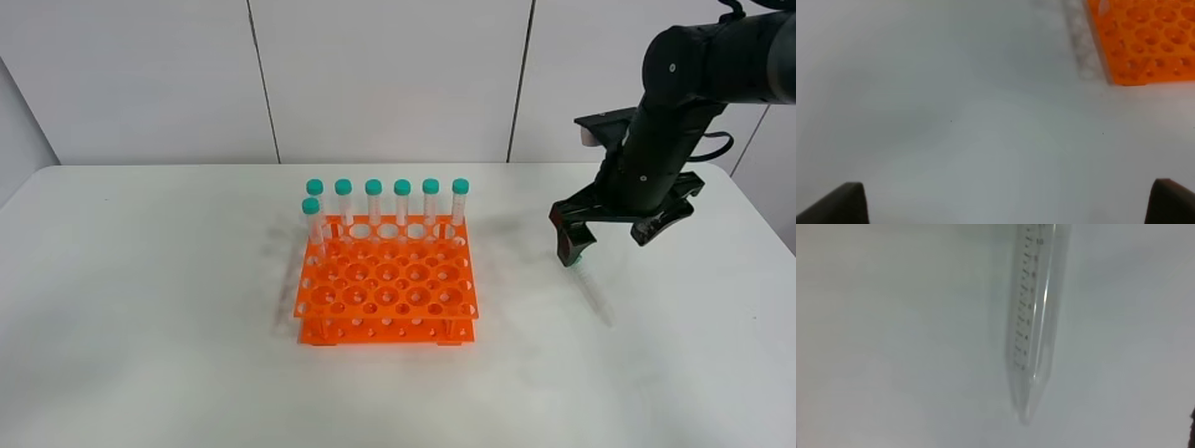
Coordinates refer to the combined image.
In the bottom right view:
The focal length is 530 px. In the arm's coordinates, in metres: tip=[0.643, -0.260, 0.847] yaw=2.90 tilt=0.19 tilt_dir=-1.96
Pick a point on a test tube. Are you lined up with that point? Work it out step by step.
Test tube: pixel (1042, 277)
Spot straight below the gripper: (966, 315)
Error right in the picture ≈ 0.032 m
Error up in the picture ≈ 0.016 m
Picture right, in the arm's axes = (cos(yaw), sin(yaw)) = (cos(2.90), sin(2.90)) = (-0.971, 0.239)
Picture up, in the arm's axes = (-sin(yaw), cos(yaw)) = (-0.239, -0.971)
Move = error right × picture right + error up × picture up = 0.032 × (-0.971, 0.239) + 0.016 × (-0.239, -0.971) = (-0.035, -0.008) m
Target = tip + move = (0.643, -0.260) + (-0.035, -0.008) = (0.608, -0.268) m
Length of the move = √((-0.035)² + (-0.008)²) = 0.036 m
Lined up (within 0.02 m)? 0.036 ≥ 0.02, so no
